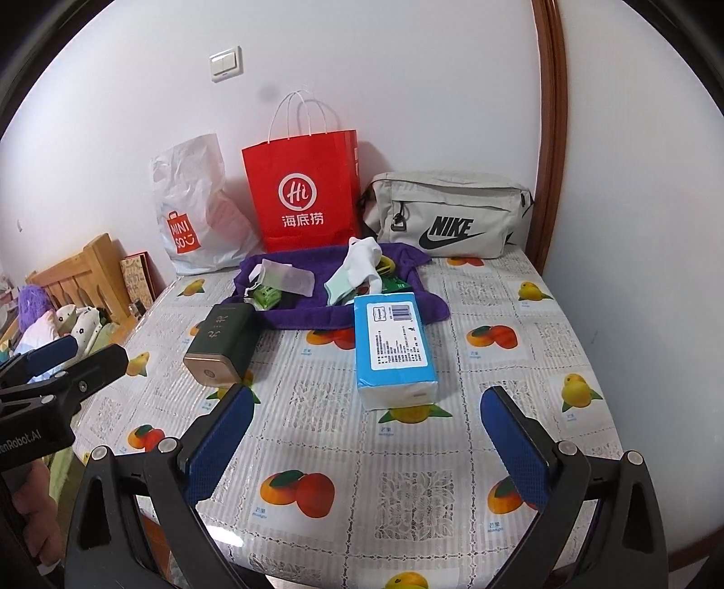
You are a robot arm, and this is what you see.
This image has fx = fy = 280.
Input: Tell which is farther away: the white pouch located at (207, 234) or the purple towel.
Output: the white pouch
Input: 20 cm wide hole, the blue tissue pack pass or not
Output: yes
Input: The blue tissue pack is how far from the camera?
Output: 30.2 cm
